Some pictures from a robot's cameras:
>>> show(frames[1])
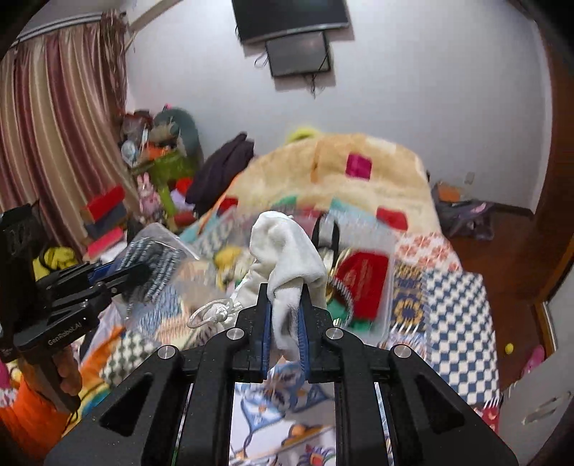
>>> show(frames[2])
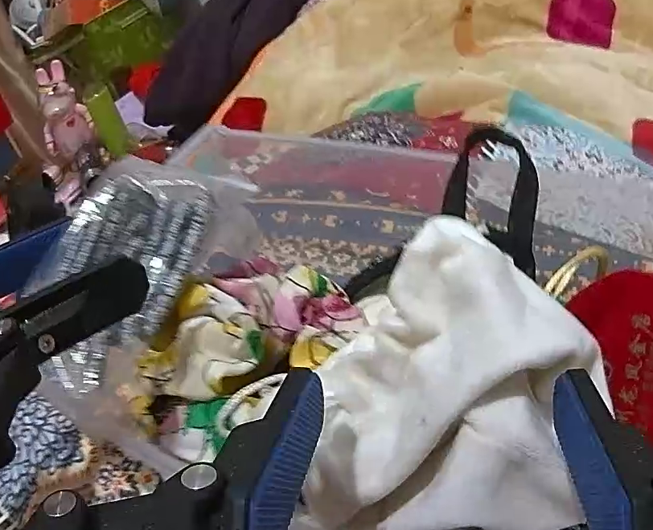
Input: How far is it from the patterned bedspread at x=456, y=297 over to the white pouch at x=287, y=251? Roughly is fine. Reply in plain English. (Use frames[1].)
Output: It comes to 0.30 metres.
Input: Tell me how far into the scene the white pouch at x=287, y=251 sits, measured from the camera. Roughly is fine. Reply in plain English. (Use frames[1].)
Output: Its depth is about 0.12 metres.
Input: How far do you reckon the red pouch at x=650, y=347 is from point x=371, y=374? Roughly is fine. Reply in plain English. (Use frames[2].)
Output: Estimated: 0.09 metres.
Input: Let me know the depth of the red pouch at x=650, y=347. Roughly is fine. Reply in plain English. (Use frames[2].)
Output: Approximately 0.12 metres.
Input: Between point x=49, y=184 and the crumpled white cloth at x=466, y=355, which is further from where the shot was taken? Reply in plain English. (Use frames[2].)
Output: Point x=49, y=184 is the farther one.
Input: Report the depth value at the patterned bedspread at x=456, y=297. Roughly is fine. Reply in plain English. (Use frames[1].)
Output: I'd estimate 0.24 metres.
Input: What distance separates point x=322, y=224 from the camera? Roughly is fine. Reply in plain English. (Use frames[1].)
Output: About 0.30 metres.
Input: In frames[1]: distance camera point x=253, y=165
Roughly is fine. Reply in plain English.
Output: Around 0.86 metres.
